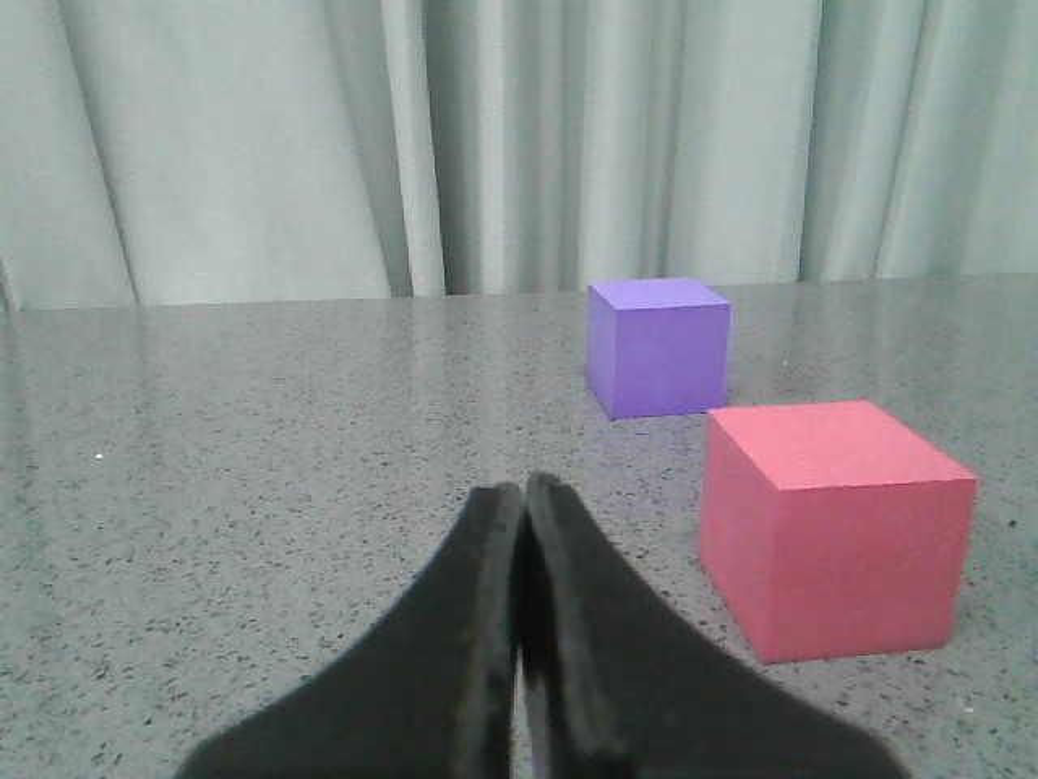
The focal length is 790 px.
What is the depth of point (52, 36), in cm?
55.9
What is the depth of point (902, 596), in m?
0.238
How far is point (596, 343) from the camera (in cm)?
43.9
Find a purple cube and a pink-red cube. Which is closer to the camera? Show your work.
Purple cube: pixel (657, 331), depth ≈ 40.1 cm
Pink-red cube: pixel (834, 526), depth ≈ 22.8 cm
Depths: 22.8 < 40.1
Answer: pink-red cube
